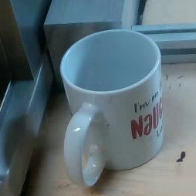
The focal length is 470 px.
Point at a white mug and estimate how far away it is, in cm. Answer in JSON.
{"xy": [116, 101], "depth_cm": 36.2}
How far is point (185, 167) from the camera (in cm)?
41.8
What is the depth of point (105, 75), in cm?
43.0
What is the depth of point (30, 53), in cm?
44.0
